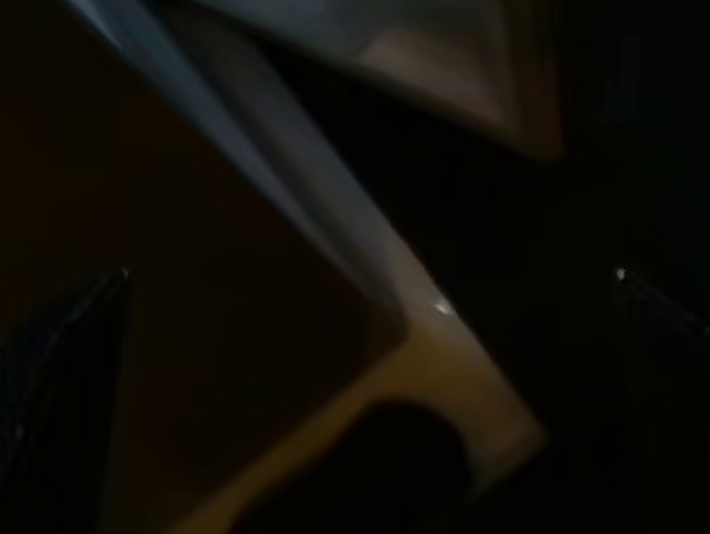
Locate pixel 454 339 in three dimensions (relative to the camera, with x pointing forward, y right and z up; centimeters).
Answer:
(74.5, 8.5, -6.1)

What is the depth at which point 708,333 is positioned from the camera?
0.286 ft

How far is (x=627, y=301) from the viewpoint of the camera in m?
0.107

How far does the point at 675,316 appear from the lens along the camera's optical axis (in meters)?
0.095

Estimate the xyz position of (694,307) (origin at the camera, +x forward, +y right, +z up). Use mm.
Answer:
(94, 37, -4)

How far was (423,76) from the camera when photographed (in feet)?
2.304

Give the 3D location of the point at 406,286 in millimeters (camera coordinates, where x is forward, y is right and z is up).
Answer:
(770, 46, -17)

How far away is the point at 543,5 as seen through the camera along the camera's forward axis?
0.473 meters

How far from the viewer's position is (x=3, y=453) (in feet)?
0.240

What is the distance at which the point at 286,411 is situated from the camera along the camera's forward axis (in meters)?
0.783

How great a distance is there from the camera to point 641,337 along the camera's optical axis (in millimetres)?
102

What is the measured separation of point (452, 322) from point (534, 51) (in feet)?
0.959

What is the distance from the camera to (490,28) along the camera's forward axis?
0.490 metres
